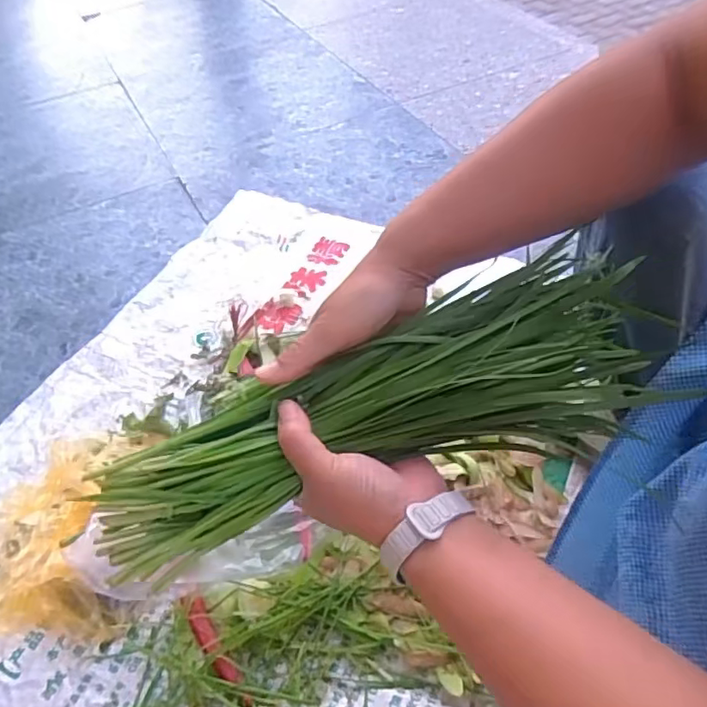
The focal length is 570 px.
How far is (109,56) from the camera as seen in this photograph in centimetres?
163.3

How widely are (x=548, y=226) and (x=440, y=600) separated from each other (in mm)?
248

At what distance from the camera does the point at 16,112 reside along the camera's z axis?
1.46 metres

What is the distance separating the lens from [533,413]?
36.0cm

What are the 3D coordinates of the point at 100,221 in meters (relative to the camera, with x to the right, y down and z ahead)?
(-0.520, -0.274, 1.175)

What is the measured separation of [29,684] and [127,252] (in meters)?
0.73

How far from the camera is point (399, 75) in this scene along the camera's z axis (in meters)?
1.50

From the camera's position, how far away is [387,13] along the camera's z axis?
1774 mm

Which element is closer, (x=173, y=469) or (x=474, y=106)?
(x=173, y=469)

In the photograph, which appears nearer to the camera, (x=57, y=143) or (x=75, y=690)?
(x=75, y=690)

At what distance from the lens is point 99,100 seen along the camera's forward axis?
59.13 inches

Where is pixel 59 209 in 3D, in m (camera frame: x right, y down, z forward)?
(-0.620, -0.306, 1.204)

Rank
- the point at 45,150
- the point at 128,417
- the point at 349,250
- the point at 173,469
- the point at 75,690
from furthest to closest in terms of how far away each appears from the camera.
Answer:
the point at 45,150
the point at 349,250
the point at 128,417
the point at 75,690
the point at 173,469

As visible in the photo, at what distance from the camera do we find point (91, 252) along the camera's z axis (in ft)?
3.68

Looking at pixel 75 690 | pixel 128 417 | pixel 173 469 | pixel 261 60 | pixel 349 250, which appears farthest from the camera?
pixel 261 60

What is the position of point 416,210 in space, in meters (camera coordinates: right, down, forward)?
(0.041, -0.094, 0.370)

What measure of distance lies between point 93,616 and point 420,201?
2.077ft

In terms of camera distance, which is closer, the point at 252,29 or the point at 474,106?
the point at 474,106

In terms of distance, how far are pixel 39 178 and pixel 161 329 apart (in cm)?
58.7

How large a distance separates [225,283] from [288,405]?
71.8cm

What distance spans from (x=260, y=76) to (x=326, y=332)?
140.1cm

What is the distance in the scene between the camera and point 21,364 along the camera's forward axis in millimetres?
955

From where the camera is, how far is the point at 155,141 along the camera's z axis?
4.451ft
